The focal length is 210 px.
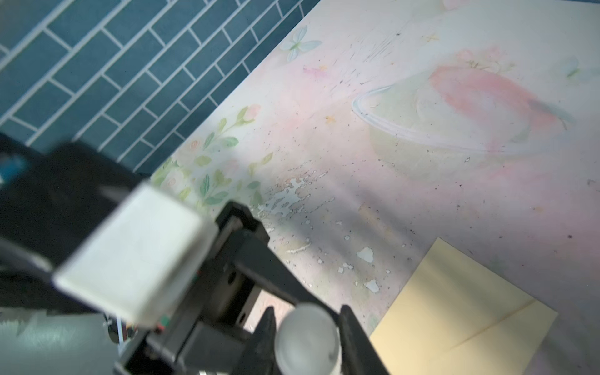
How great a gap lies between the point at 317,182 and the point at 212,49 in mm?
430

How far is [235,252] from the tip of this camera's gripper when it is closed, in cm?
5.6

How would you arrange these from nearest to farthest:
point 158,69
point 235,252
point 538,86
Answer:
point 235,252, point 538,86, point 158,69

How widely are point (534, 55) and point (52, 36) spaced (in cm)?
74.8

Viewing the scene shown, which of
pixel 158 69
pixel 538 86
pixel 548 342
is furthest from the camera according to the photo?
pixel 158 69

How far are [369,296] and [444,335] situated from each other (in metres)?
0.079

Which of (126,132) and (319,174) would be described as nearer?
(319,174)

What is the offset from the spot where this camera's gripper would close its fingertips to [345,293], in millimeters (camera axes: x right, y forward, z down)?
(52, 172, 64)

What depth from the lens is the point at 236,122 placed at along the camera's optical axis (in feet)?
1.575

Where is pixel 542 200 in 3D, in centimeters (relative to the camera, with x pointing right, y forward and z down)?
(26.1, 23.3, 0.3)

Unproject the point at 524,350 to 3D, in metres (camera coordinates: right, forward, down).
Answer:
(0.203, 0.195, 0.133)

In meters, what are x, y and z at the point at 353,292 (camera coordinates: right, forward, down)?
(0.060, 0.263, 0.112)

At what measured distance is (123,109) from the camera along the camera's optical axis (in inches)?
18.28

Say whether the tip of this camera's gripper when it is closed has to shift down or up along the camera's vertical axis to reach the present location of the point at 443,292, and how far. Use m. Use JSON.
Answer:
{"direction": "down", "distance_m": 0.048}

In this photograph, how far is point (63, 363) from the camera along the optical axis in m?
0.384

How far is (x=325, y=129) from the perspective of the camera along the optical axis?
38.0 centimetres

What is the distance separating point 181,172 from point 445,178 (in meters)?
0.509

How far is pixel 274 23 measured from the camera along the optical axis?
570mm

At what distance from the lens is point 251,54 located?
1.887ft

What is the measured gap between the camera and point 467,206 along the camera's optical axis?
0.256m

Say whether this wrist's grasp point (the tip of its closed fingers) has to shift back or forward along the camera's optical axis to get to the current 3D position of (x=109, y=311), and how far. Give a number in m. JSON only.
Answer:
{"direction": "back", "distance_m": 0.042}

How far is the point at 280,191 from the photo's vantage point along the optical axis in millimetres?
363

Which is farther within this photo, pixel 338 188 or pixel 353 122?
pixel 353 122

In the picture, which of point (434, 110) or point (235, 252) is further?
point (434, 110)

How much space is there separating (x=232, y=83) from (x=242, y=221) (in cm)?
55.1

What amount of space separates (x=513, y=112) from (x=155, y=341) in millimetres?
427

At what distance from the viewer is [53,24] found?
34.9 cm
